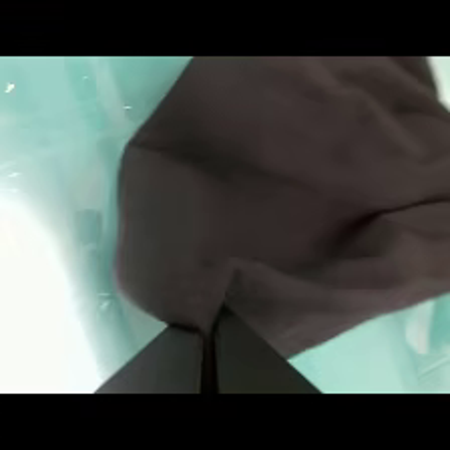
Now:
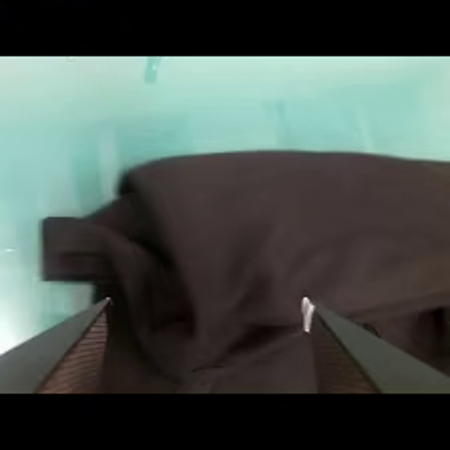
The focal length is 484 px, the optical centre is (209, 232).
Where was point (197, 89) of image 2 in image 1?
out of view
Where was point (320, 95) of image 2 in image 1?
out of view
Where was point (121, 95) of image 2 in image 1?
out of view
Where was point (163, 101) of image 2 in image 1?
out of view
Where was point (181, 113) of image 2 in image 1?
out of view
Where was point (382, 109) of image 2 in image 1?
out of view
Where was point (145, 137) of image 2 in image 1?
out of view
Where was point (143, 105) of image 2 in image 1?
out of view
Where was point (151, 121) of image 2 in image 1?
out of view
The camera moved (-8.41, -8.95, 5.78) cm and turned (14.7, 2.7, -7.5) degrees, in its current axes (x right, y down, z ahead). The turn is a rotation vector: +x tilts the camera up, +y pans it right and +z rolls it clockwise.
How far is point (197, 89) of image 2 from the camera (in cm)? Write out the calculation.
In image 1: out of view, so can't triangulate
Depth ≈ 36.7 cm
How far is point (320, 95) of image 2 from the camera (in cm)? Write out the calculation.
In image 1: out of view, so can't triangulate
Depth ≈ 39.8 cm
